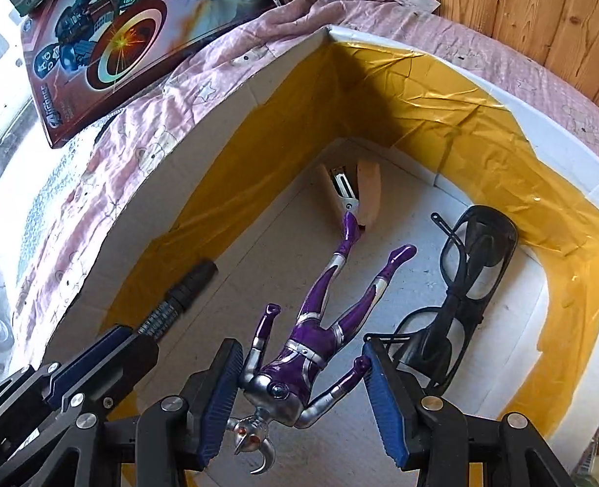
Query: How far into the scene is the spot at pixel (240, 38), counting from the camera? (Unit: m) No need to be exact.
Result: about 0.33 meters
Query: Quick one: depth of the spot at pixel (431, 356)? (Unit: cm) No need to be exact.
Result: about 16 centimeters
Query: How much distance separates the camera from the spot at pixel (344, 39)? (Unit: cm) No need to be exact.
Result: about 16 centimeters
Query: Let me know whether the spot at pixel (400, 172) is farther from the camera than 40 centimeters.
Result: no
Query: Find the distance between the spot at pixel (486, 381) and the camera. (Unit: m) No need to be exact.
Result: about 0.17 meters
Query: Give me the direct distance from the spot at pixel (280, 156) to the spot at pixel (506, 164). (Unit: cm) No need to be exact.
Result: about 15 centimeters
